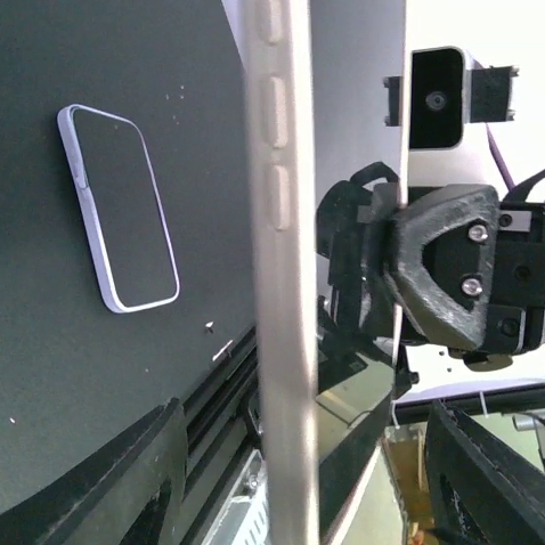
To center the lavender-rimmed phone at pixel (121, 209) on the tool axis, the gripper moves 139 millimeters to the left and 28 millimeters down.
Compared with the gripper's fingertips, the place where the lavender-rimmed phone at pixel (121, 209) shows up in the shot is higher.
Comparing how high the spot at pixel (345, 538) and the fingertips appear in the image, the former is lower.
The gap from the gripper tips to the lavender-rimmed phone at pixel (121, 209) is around 283 millimeters.
